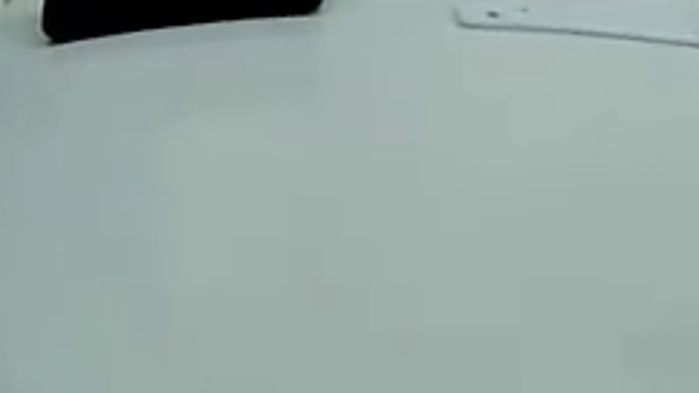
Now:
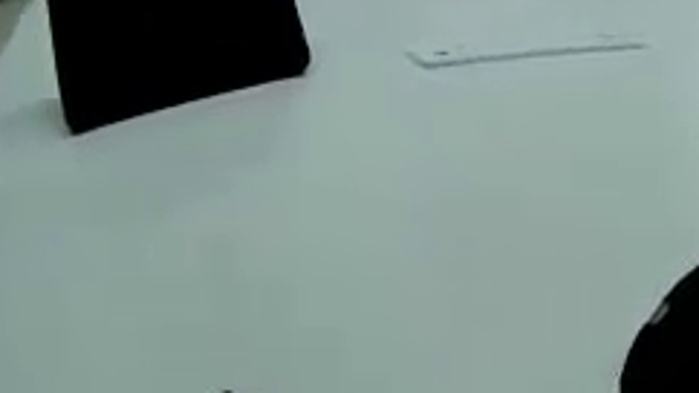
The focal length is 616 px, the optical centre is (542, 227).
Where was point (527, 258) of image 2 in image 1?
[403, 294]
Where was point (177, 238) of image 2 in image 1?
[47, 165]
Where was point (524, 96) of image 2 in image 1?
[565, 79]
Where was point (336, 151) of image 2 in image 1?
[275, 101]
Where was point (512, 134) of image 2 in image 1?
[515, 119]
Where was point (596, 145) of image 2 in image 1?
[626, 156]
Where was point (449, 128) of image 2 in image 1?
[434, 98]
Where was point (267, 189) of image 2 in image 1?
[167, 129]
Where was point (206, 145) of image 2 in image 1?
[154, 72]
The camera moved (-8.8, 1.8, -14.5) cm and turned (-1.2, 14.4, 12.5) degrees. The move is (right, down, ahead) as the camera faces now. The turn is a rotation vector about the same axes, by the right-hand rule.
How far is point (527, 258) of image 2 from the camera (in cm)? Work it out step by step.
In image 1: (403, 294)
Lens distortion: small
Without the rotation = (403, 294) rotated by (1.2, -14.4, -12.5) degrees = (247, 335)
Parallax in x = 247 - 527 = -280 px
Pixels from centre = 247 - 542 = -295 px
Depth = (focal length × move right - pixels from centre × move ahead) / parallax = (616 × (-8.8) - (-295) × (-14.5)) / (-280) = (-5420.8 - 4277.5) / (-280) = -9698.3 / (-280) = 34.6 cm
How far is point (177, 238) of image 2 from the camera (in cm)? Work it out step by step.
In image 1: (47, 165)
Lens distortion: too large to triangulate
Depth ≈ 30.9 cm
